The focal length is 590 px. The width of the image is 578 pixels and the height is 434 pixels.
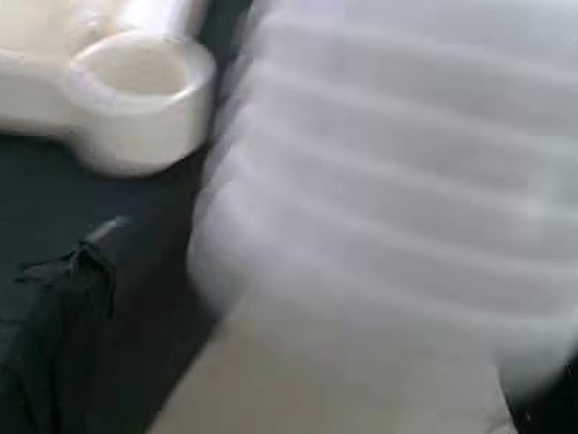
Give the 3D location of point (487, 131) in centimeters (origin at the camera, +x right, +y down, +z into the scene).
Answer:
(2.1, -0.9, 6.3)

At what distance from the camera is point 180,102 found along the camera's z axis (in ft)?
0.825

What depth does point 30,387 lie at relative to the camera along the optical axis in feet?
0.223

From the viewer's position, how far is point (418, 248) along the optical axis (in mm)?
67

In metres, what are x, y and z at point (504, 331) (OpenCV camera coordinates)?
(0.025, 0.013, 0.069)

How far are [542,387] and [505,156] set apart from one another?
3.7cm

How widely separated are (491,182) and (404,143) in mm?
10

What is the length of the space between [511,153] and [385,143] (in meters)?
0.013

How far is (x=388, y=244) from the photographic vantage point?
0.068m

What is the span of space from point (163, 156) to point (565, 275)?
0.219 metres

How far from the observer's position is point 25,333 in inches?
2.71

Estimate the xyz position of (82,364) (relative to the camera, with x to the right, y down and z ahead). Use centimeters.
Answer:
(-3.0, 2.2, 8.4)

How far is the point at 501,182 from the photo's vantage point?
0.065 metres

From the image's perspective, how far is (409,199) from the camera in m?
0.066

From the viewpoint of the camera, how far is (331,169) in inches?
2.70

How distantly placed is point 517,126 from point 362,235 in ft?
0.067

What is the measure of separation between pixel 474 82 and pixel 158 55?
0.762 feet

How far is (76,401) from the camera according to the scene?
0.264ft
